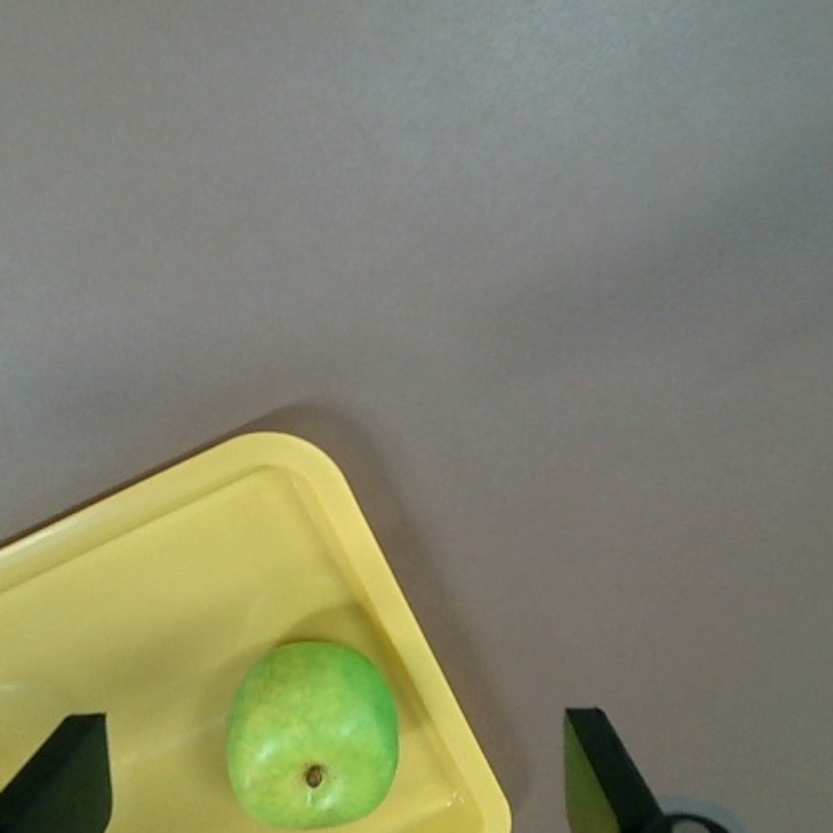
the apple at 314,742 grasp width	73 mm
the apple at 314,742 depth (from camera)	322 mm
